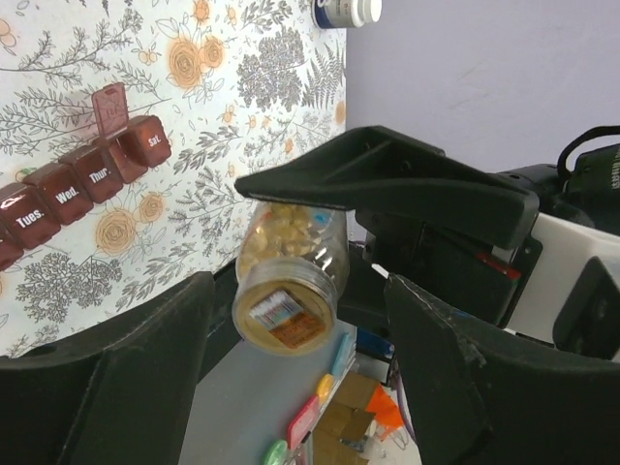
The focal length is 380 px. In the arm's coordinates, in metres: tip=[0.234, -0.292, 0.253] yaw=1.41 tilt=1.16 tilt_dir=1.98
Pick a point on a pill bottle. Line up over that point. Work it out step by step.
Pill bottle: at (294, 254)
Going straight down, the gripper lands at: (298, 281)
Gap right in the image ≈ 0.001 m
Gap up in the image ≈ 0.010 m
Image right, in the arm's axes = (cos(yaw), sin(yaw)) = (cos(1.41), sin(1.41)) = (0.160, 0.987)
Image up, in the arm's axes = (-sin(yaw), cos(yaw)) = (-0.987, 0.160)
Move = gap right × image right + gap up × image up = 0.001 × (0.160, 0.987) + 0.010 × (-0.987, 0.160) = (-0.010, 0.003) m
Goal = tip + move = (0.234, -0.292) + (-0.010, 0.003) = (0.224, -0.289) m
Length of the move = √((-0.010)² + 0.003²) = 0.010 m
Lined up before moving (within 0.02 m)? 0.010 < 0.02, so yes
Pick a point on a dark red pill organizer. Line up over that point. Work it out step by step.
Dark red pill organizer: at (61, 191)
Going straight down, the gripper lands at: (298, 281)
Gap right in the image ≈ 0.033 m (as if seen from straight overhead; perspective puts the point's pixel left of the landing spot)
Gap up in the image ≈ 0.005 m
Image right, in the arm's axes = (cos(yaw), sin(yaw)) = (cos(1.41), sin(1.41)) = (0.160, 0.987)
Image up, in the arm's axes = (-sin(yaw), cos(yaw)) = (-0.987, 0.160)
Move = gap right × image right + gap up × image up = 0.033 × (0.160, 0.987) + 0.005 × (-0.987, 0.160) = (0.000, 0.033) m
Goal = tip + move = (0.234, -0.292) + (0.000, 0.033) = (0.234, -0.259) m
Length of the move = √(0.000² + 0.033²) = 0.033 m
Lined up before moving (within 0.02 m)? 0.033 ≥ 0.02, so no
